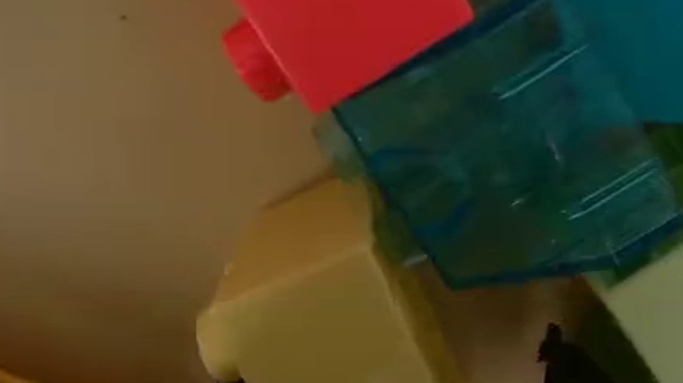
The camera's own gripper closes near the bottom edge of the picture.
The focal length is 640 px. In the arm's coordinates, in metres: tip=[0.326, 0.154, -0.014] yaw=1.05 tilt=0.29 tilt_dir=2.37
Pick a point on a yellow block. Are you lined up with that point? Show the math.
Yellow block: pixel (354, 380)
Spot straight below the gripper: (413, 380)
Gap right in the picture ≈ -0.007 m
Gap up in the picture ≈ 0.013 m
Picture right, in the arm's axes = (cos(yaw), sin(yaw)) = (cos(1.05), sin(1.05)) = (0.498, 0.867)
Picture up, in the arm's axes = (-sin(yaw), cos(yaw)) = (-0.867, 0.498)
Move = gap right * picture right + gap up * picture up = -0.007 * (0.498, 0.867) + 0.013 * (-0.867, 0.498) = (-0.015, 0.000) m
Target = tip + move = (0.326, 0.154) + (-0.015, 0.000) = (0.311, 0.154) m
Distance to move = sqrt((-0.015)^2 + 0.000^2) = 0.015 m
Lined up (within 0.02 m)? 0.015 < 0.02, so yes
